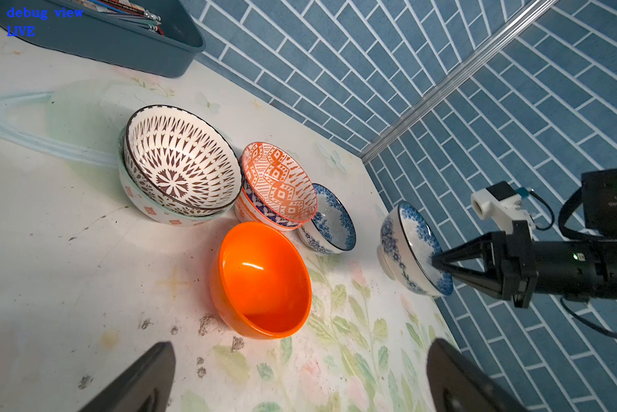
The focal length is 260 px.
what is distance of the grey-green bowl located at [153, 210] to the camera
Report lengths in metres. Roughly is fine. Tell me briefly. The estimated depth of the grey-green bowl located at [153, 210] from the camera is 0.23 m.
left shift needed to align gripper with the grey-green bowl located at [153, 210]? yes
